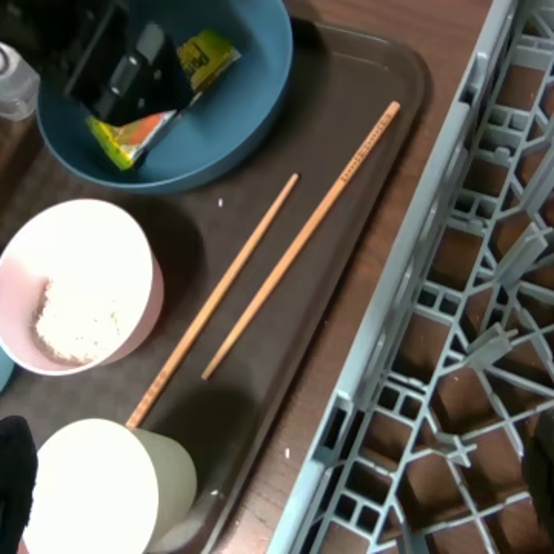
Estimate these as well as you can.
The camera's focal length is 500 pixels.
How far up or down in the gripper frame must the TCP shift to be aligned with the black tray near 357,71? 5.4 centimetres up
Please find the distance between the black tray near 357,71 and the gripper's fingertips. 35.3 centimetres
